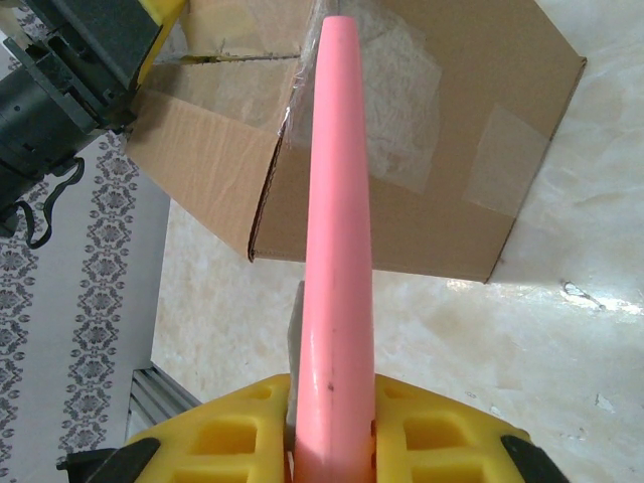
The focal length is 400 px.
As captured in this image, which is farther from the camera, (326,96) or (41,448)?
(41,448)

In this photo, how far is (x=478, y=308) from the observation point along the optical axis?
0.784 feet

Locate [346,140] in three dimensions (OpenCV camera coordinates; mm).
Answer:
(5, -20, 76)

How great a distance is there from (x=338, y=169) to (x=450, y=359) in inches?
8.27

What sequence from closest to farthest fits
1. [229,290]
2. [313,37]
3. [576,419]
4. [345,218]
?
[345,218] < [313,37] < [576,419] < [229,290]

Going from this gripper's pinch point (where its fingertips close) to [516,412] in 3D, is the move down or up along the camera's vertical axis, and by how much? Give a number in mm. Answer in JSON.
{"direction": "down", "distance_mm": 56}

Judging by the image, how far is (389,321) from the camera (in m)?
0.289

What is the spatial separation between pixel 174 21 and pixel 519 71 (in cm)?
17.7

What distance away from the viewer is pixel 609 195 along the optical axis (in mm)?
194

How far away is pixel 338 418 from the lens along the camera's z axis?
0.061 metres

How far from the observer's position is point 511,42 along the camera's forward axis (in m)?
0.166

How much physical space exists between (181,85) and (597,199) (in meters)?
0.216

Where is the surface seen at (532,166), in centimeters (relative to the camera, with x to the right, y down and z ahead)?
(11.6, -4.4, 21.6)

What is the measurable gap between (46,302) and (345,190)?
72.7 centimetres

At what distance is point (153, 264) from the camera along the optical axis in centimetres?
74.1

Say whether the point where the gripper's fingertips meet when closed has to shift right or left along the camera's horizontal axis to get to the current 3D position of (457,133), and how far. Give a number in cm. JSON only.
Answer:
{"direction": "right", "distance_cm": 5.7}

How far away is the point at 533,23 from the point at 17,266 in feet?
2.385

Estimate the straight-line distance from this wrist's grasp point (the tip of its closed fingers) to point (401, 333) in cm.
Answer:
19.7

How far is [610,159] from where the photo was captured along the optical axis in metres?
0.195

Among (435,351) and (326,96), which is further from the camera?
(435,351)

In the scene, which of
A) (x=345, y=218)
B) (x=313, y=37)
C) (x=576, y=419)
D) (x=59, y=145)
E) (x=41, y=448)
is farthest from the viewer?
(x=41, y=448)

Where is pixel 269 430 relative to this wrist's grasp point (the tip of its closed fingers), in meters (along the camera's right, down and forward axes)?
(-0.010, -0.004, -0.027)

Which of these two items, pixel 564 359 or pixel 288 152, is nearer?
pixel 288 152

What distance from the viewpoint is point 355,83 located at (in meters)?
0.082

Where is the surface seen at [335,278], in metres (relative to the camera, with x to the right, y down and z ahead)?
(0.002, 0.006, 0.068)

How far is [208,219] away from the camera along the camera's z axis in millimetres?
153

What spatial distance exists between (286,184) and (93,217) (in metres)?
0.671
